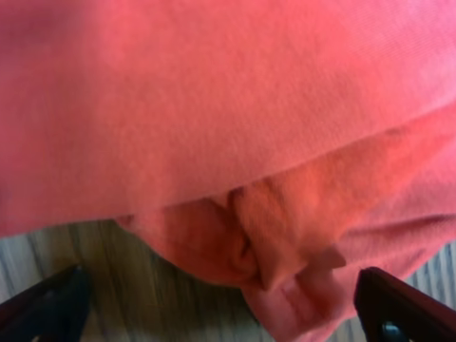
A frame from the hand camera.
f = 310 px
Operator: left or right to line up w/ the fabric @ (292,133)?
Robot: Right.
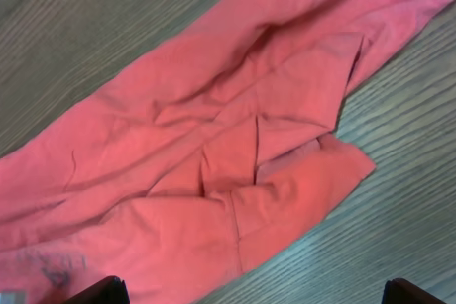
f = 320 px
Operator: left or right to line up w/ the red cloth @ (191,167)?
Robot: Left.
